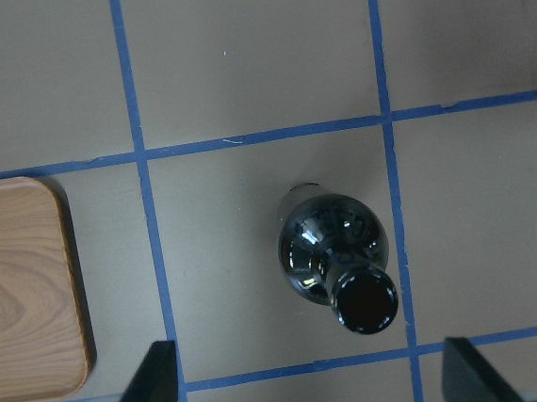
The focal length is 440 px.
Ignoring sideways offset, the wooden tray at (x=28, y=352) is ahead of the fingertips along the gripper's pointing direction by 26.6 cm.
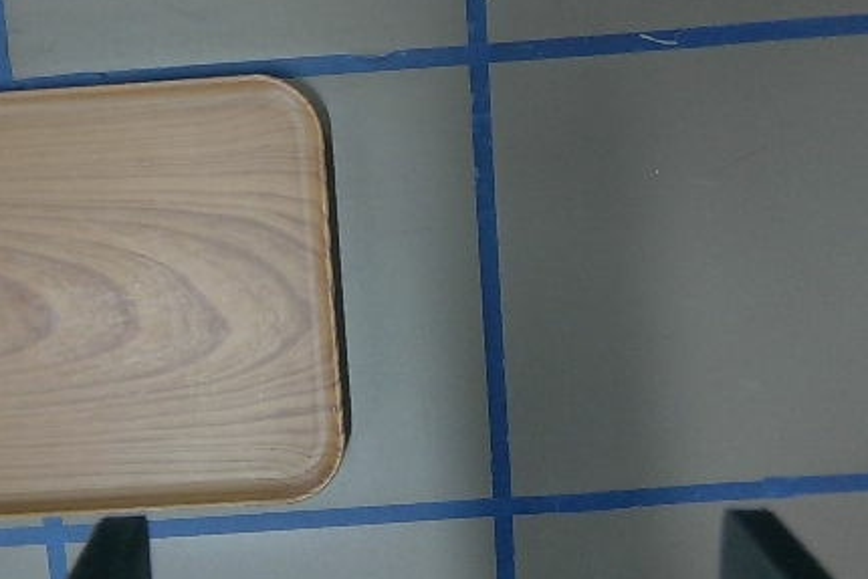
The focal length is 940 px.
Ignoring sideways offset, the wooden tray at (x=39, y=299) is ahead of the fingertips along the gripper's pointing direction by 33.0 cm.
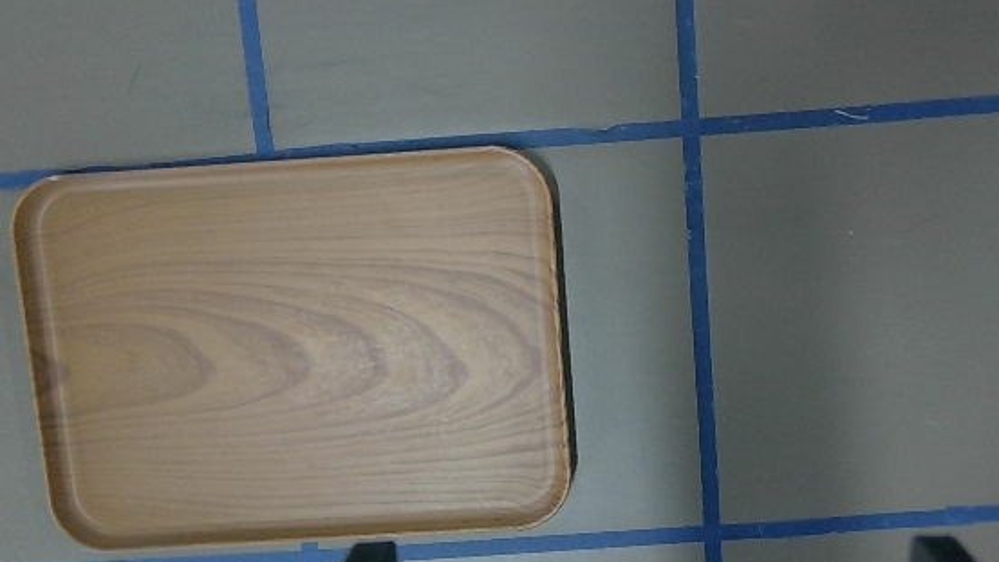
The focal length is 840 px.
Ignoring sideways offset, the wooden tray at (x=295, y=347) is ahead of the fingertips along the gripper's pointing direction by 33.0 cm.
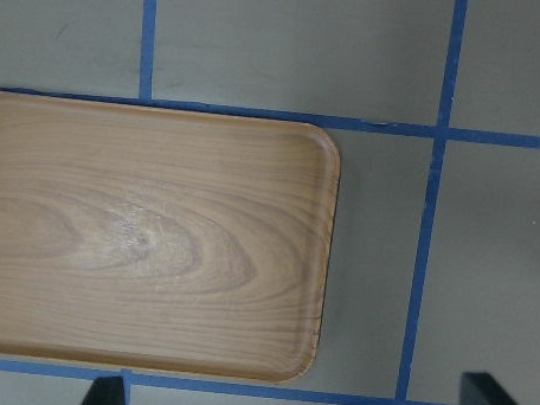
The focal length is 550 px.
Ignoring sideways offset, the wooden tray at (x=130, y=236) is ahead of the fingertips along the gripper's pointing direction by 30.5 cm.
